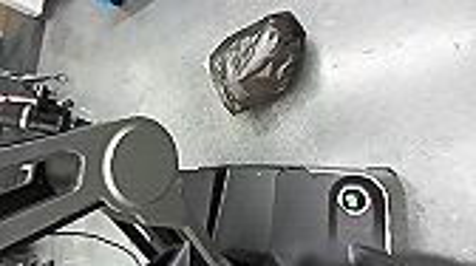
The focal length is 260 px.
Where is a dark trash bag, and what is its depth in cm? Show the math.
Location: (256, 60)
Endpoints: (217, 84), (303, 41)
Apparent size = √((303 − 217)² + (84 − 41)²) = 96 px
Real size ≈ 30.8 cm
Depth = focal length × real size / apparent size = 260 × 30.8 / 96 = 83.4 cm
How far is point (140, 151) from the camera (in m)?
0.337
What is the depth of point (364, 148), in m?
0.761
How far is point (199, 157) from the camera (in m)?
1.136
